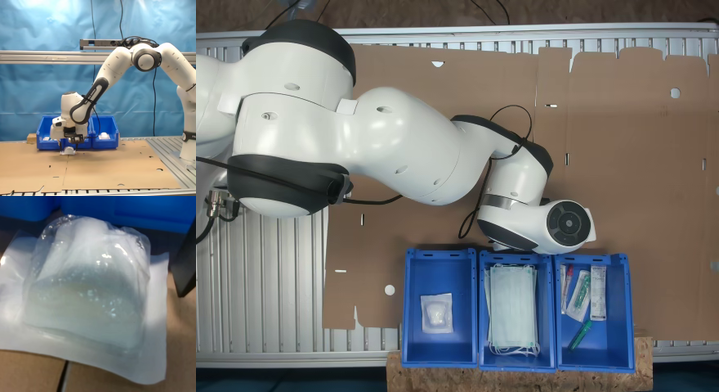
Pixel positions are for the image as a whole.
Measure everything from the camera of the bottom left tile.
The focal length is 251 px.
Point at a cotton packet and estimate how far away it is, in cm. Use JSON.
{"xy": [84, 290], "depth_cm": 9.1}
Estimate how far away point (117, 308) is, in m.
0.09
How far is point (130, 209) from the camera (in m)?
0.13
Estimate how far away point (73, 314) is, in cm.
9.6
